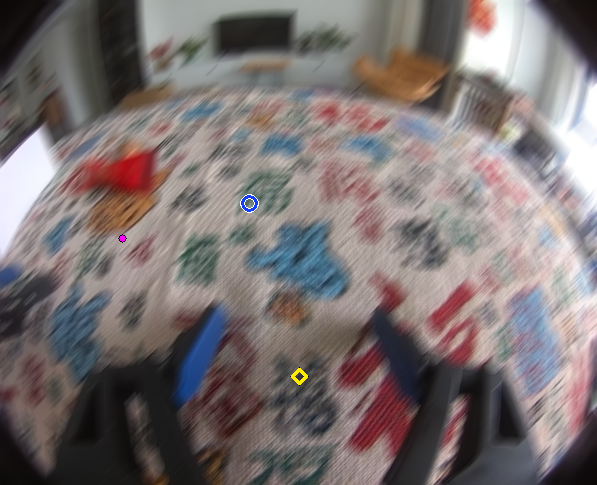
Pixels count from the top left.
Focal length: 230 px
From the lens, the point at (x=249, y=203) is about 17 cm away.
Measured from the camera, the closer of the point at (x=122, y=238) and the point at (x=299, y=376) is the point at (x=299, y=376).
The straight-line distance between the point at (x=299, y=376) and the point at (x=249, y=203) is 12 cm.
